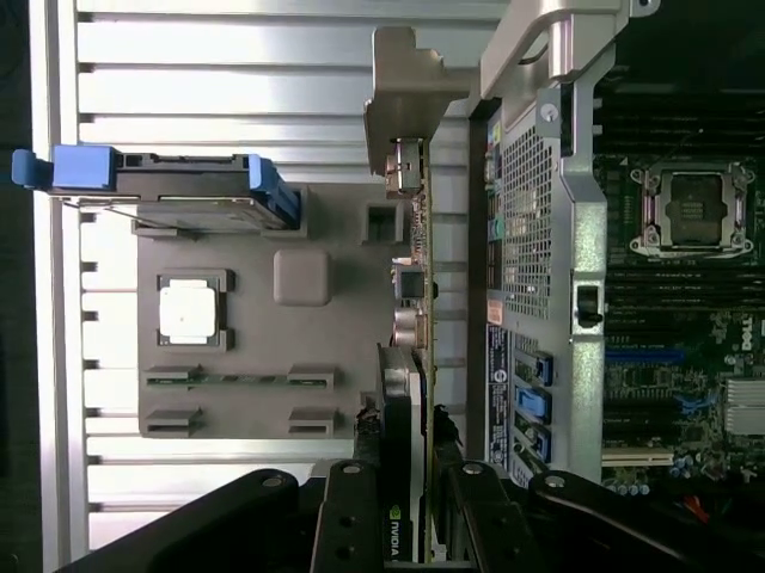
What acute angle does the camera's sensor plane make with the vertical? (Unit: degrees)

about 89°

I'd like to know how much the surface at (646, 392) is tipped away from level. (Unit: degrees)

about 2°

